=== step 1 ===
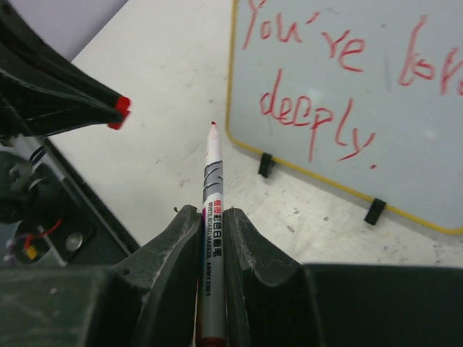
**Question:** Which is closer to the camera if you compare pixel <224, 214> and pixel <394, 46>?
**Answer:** pixel <224, 214>

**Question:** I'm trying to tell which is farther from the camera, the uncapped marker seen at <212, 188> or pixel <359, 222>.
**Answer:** pixel <359, 222>

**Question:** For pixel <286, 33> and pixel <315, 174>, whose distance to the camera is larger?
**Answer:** pixel <315, 174>

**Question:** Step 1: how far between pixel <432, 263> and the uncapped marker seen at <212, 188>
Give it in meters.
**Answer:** 0.307 m

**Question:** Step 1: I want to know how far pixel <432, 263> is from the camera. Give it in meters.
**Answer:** 0.341 m

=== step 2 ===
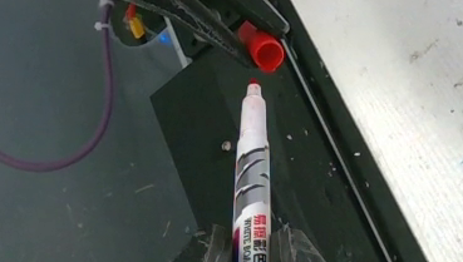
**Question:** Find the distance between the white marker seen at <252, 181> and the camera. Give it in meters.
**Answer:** 0.155 m

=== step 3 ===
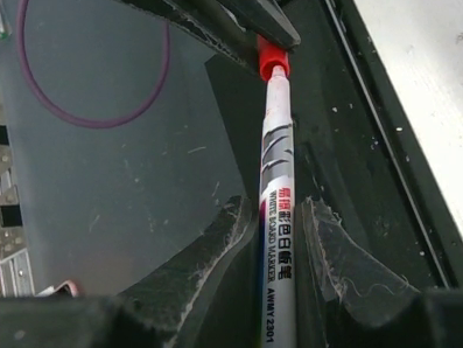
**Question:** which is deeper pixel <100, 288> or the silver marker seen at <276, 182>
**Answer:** pixel <100, 288>

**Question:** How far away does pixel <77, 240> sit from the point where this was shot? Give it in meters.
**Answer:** 0.627 m

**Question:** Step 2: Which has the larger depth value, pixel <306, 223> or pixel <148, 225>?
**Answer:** pixel <148, 225>

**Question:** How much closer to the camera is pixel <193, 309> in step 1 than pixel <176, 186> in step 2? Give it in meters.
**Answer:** 0.385 m

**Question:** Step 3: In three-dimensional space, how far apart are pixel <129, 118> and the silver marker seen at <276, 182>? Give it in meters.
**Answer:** 0.448 m

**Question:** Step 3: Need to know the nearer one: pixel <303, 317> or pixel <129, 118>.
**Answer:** pixel <303, 317>

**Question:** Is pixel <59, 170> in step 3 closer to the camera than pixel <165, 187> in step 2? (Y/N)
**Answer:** N

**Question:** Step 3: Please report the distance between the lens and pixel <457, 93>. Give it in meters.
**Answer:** 0.334 m

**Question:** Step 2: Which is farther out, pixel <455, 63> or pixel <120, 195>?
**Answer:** pixel <120, 195>

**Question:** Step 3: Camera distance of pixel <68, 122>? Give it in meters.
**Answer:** 0.651 m

